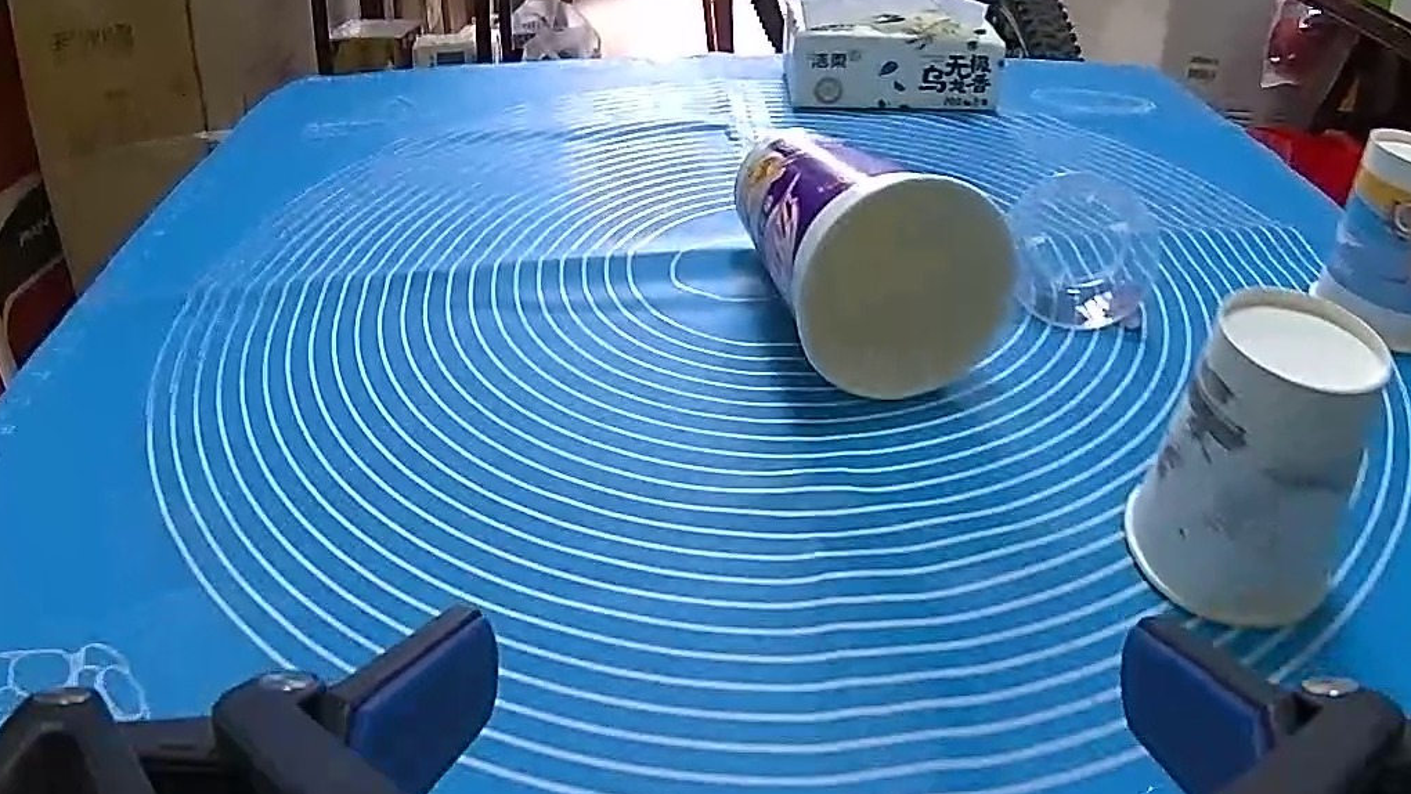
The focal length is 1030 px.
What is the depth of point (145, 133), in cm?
83.5
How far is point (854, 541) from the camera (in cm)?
30.6
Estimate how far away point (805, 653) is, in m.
0.27
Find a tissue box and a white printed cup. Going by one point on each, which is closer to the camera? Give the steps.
Tissue box: pixel (872, 39), depth ~ 61.7 cm
White printed cup: pixel (1233, 526), depth ~ 26.8 cm
Depths: 26.8 < 61.7
Answer: white printed cup
